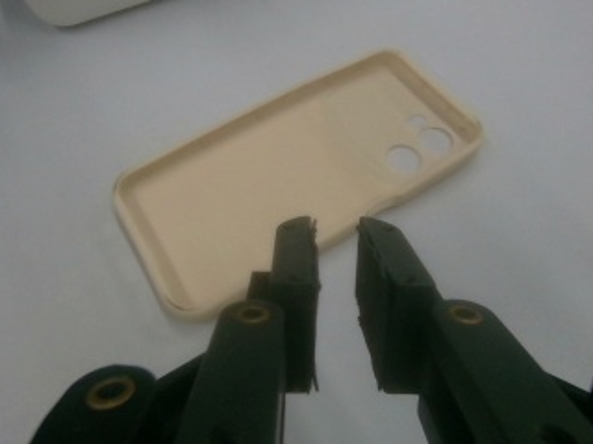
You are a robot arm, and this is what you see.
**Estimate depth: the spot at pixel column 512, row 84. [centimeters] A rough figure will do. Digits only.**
22

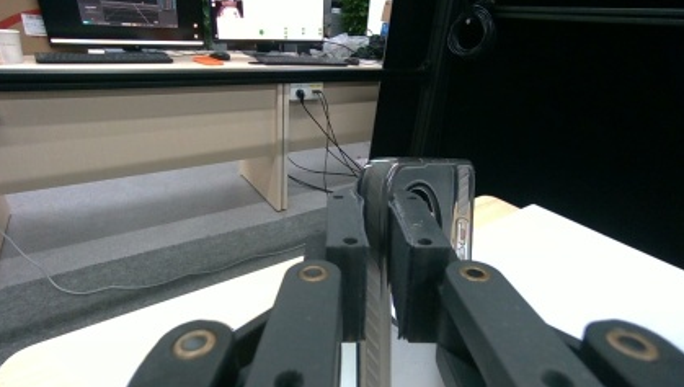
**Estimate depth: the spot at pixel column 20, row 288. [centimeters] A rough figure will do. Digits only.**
129

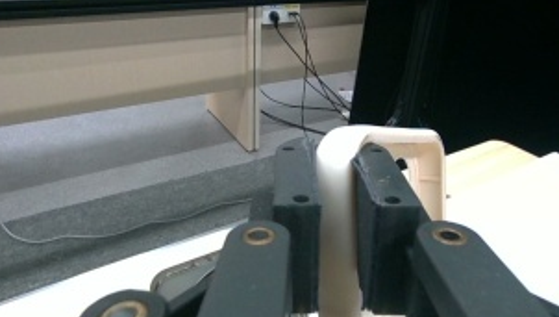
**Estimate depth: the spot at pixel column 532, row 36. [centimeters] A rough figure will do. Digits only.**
112

